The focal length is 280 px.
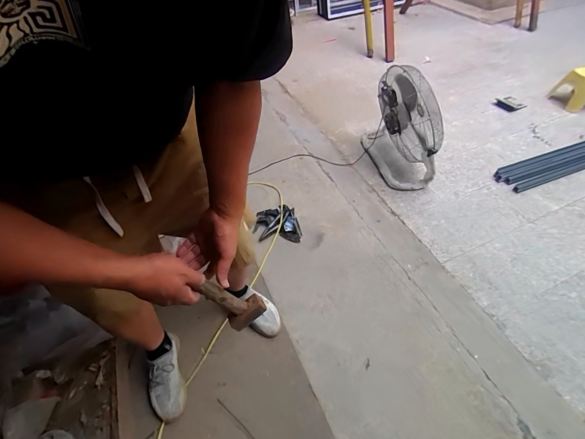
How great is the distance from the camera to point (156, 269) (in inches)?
16.44

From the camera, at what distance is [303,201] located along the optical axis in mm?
1541

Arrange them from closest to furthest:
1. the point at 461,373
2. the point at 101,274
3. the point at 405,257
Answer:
the point at 101,274, the point at 461,373, the point at 405,257

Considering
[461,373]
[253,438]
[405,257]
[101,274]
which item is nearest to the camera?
[101,274]

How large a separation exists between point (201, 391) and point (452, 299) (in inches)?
42.53

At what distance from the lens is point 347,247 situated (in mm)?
1345

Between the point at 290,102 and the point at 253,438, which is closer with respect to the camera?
the point at 253,438

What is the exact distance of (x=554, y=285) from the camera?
4.173 ft

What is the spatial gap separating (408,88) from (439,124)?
245mm

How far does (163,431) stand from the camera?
894 millimetres

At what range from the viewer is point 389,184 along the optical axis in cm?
165.3

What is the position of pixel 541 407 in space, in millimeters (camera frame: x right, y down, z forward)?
(897, 675, 1014)

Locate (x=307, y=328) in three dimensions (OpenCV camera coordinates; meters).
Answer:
(0.059, 0.432, 1.113)

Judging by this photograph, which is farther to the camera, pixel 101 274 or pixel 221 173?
pixel 221 173

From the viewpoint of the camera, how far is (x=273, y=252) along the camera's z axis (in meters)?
1.310

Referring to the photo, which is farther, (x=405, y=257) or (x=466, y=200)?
(x=466, y=200)

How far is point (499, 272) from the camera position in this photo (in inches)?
50.84

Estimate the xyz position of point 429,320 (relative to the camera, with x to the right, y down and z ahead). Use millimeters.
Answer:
(554, 407, 1140)

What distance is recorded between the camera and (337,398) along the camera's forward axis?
0.959 metres

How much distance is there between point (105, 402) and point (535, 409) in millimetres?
1508

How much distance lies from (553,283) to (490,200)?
53.2 centimetres

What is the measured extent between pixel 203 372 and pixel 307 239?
0.698 m

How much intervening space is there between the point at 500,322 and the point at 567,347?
9.75 inches
